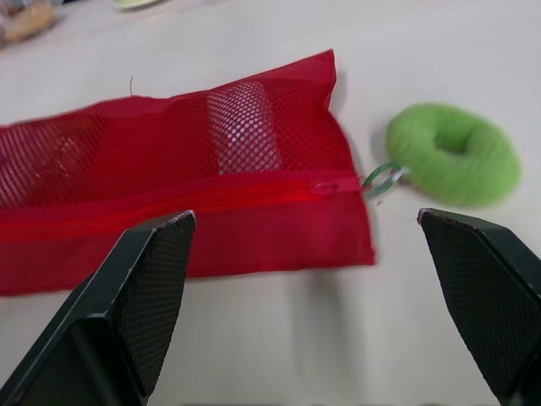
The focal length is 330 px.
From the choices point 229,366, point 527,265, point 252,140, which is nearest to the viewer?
point 527,265

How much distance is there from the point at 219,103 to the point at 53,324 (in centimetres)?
19.7

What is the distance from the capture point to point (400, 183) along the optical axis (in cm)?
17.7

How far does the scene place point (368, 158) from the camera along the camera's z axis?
0.19m

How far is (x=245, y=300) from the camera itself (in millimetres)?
152

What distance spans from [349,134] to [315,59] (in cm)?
9.4

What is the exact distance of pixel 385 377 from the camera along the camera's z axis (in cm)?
12.1

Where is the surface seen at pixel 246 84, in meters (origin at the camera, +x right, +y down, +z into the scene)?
(-0.018, -0.086, 0.240)

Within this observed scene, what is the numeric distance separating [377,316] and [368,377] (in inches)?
0.94

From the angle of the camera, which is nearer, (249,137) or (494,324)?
(494,324)

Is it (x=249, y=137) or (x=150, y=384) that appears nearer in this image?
(x=150, y=384)

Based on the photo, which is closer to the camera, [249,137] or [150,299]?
[150,299]

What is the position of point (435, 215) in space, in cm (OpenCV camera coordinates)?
(4.7, 0.4, 9.3)

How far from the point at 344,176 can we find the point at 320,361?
0.309 feet

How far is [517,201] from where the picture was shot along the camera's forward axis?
0.15 metres

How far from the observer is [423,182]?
0.17 meters

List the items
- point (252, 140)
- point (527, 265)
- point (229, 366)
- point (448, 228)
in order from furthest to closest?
point (252, 140) → point (229, 366) → point (448, 228) → point (527, 265)

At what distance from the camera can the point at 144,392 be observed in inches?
2.53

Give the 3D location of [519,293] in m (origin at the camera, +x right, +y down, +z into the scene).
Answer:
(0.046, 0.017, 0.061)

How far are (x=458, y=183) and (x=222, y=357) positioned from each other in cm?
13.8

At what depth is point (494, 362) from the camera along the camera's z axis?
0.07 m

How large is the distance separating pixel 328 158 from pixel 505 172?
89 mm

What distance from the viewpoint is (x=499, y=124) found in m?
0.19
